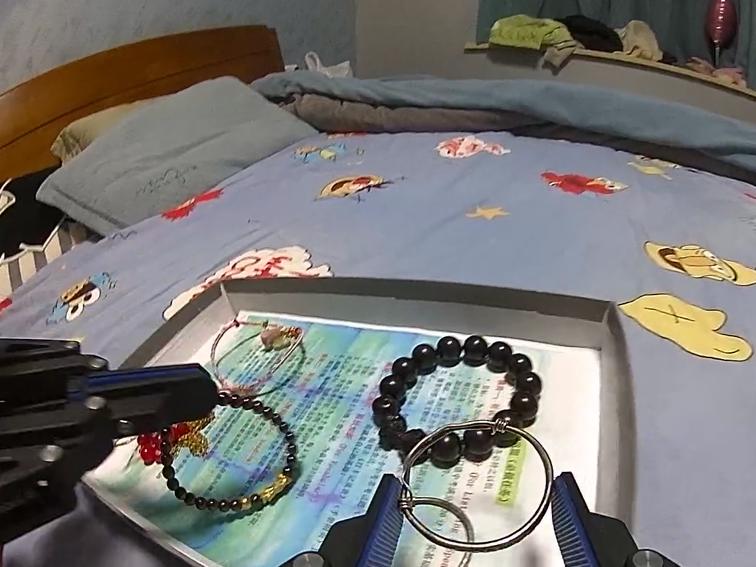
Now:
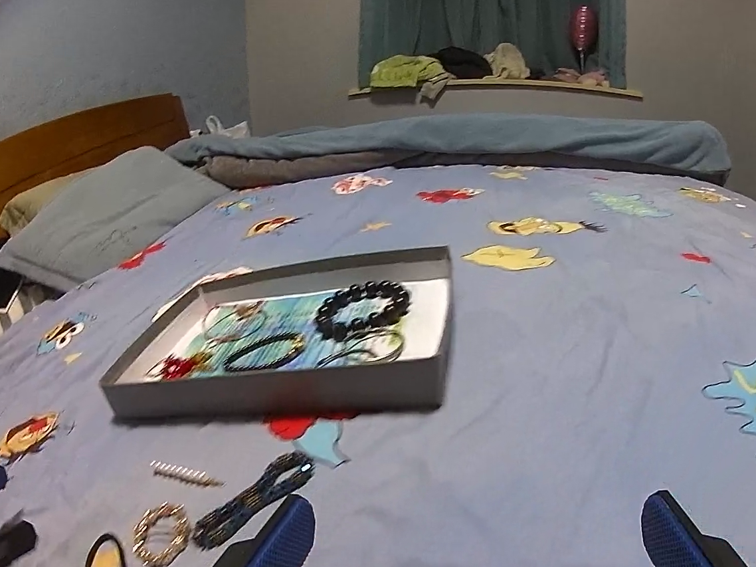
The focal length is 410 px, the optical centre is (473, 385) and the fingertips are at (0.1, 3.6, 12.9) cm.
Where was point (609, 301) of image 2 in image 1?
out of view
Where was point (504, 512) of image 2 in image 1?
out of view
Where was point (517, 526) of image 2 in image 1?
out of view
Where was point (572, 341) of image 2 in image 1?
out of view
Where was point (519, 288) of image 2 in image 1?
[715, 403]
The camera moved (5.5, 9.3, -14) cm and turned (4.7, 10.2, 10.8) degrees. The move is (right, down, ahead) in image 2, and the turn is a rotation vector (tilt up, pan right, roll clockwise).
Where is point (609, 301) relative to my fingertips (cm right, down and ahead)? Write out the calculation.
Match in image 1: out of view, so can't triangulate
Estimated depth ≈ 33.8 cm
Right of the camera ≈ 11.9 cm
Down from the camera ≈ -7.3 cm
From the fingertips = (right, down, depth) − fingertips = (11.9, -7.3, 33.8) − (0.1, 3.6, 12.9) = (11.8, -10.9, 20.9) cm
Between the fingers? no
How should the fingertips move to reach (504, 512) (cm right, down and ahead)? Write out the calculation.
Match in image 1: out of view, so can't triangulate
Estimated depth ≈ 17.7 cm
Right of the camera ≈ 1.4 cm
Down from the camera ≈ 5.7 cm
From the fingertips = (right, down, depth) − fingertips = (1.4, 5.7, 17.7) − (0.1, 3.6, 12.9) = (1.3, 2.1, 4.8) cm
Between the fingers? no
